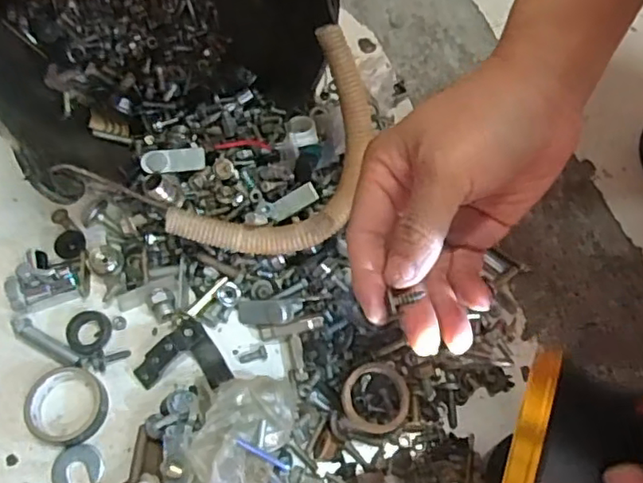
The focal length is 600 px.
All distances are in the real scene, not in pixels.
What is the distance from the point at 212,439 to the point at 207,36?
1.166 ft

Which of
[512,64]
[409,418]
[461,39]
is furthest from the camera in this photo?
[461,39]

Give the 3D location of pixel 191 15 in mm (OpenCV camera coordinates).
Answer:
(-119, -207, 548)

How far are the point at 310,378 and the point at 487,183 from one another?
0.740 feet

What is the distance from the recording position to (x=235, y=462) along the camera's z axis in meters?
0.374

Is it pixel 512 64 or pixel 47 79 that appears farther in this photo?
pixel 47 79

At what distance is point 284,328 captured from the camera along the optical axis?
17.75 inches

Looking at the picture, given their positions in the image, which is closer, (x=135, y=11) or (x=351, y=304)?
(x=351, y=304)

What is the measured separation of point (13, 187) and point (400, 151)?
1.272ft

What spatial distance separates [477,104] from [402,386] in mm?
230

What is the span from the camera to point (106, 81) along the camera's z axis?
1.713 feet

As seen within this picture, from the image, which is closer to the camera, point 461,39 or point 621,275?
point 621,275

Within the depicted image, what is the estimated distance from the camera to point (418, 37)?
614mm

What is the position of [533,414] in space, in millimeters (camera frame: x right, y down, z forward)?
(87, 71, 245)

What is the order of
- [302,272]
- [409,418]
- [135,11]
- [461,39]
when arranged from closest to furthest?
1. [409,418]
2. [302,272]
3. [135,11]
4. [461,39]

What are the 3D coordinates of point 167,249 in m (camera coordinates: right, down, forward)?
(-0.126, 0.007, 0.488)

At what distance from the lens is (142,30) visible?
1.758 ft

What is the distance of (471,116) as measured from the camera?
0.266 m

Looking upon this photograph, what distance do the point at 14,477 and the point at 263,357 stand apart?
0.191 metres

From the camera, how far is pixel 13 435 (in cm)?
43.2

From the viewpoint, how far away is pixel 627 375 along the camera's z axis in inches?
18.01

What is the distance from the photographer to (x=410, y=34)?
24.20 inches

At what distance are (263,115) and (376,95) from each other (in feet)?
0.354
